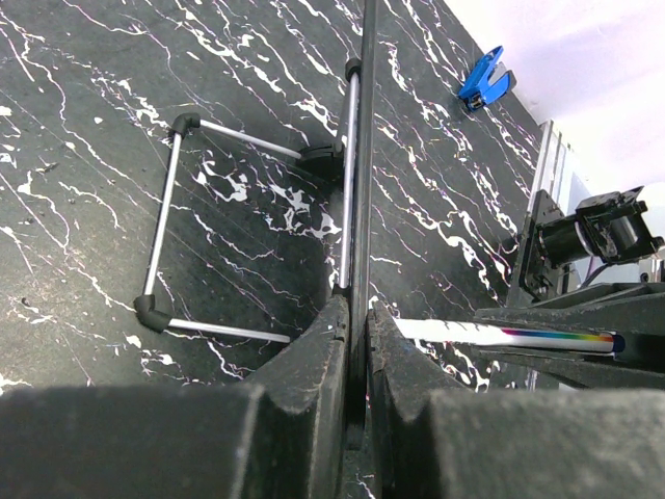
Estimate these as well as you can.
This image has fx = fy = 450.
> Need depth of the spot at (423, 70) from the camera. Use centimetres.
57.2
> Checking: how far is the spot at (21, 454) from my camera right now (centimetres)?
3.1
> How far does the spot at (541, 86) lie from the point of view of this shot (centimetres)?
73.7
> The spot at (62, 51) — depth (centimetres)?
30.5
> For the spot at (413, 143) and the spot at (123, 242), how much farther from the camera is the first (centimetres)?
21.8
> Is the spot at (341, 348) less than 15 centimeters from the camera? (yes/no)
Yes
